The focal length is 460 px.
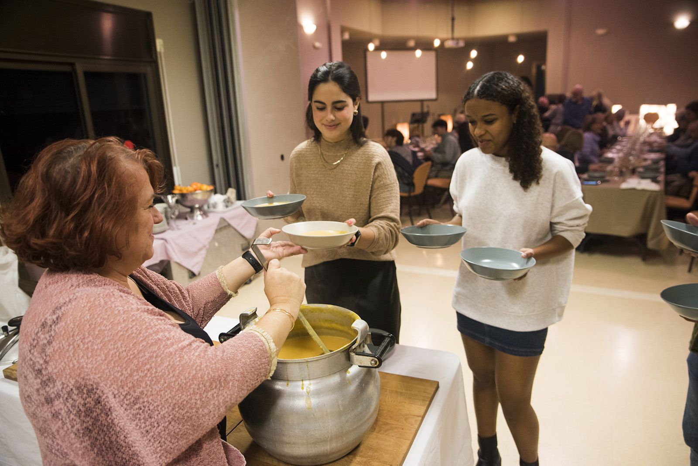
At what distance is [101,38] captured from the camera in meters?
3.43

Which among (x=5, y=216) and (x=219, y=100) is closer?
(x=5, y=216)

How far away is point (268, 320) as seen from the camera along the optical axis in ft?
2.51

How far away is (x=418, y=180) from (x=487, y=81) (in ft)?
13.0

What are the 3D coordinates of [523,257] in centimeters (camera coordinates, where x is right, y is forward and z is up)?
(47, 125, -7)

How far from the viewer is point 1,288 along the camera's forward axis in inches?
85.9

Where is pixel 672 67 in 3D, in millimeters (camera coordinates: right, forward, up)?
(5051, 7230, 2578)

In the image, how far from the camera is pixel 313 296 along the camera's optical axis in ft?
5.50

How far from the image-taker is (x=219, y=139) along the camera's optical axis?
4.16 meters

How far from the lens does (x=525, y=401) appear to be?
1439mm

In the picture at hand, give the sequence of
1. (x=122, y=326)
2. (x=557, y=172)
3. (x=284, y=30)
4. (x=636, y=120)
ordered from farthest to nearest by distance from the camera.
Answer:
1. (x=636, y=120)
2. (x=284, y=30)
3. (x=557, y=172)
4. (x=122, y=326)

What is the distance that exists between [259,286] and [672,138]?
17.1 ft

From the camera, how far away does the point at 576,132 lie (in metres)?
4.53

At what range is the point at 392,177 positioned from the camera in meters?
1.52

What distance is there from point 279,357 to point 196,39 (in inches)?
156

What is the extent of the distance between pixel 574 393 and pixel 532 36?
308 inches

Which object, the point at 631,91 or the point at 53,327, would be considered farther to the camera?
the point at 631,91

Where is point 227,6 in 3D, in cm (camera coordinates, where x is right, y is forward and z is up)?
(-100, 379, 186)

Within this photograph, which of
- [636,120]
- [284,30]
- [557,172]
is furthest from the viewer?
[636,120]

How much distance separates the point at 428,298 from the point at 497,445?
1.85 m

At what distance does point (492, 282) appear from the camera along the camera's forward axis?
143cm

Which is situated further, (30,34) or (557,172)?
(30,34)

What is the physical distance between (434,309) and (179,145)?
266cm
